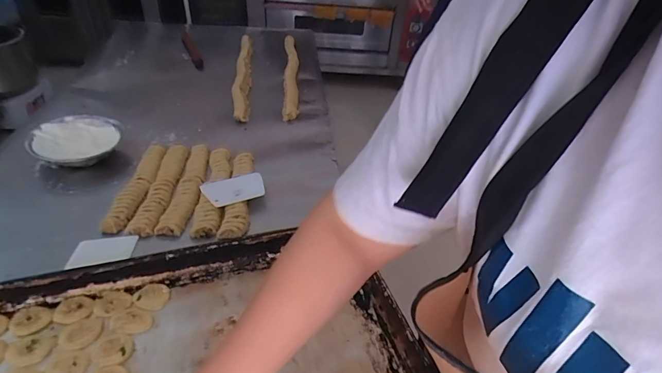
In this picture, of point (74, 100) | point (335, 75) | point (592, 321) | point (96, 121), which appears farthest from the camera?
point (335, 75)

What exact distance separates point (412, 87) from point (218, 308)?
0.427 m

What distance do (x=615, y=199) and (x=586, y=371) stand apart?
91 millimetres

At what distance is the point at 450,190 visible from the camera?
258 millimetres

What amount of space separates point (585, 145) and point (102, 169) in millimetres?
977

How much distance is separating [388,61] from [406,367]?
261.9 centimetres

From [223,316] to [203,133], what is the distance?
2.168 feet

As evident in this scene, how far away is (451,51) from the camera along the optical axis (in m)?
0.241

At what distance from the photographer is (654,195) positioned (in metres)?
0.168

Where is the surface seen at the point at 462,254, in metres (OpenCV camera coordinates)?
(0.110, 0.057, 0.326)

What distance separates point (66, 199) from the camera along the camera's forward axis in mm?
814

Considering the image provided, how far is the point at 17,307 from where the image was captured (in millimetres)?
522

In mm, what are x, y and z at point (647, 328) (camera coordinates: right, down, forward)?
(140, 63, 171)

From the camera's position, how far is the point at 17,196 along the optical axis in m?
0.794

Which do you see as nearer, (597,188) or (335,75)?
(597,188)

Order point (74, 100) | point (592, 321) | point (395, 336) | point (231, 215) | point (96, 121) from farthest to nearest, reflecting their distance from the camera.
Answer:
point (74, 100) > point (96, 121) > point (231, 215) > point (395, 336) > point (592, 321)

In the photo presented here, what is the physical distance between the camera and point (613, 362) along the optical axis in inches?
7.33

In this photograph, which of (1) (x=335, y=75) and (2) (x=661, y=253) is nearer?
(2) (x=661, y=253)

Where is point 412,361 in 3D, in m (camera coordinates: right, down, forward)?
(0.101, 0.216, 0.478)

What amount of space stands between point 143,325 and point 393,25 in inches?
104.19

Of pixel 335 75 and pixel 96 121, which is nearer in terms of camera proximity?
pixel 96 121

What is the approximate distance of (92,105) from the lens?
49.61 inches

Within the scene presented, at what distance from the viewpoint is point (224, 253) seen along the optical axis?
0.591 meters
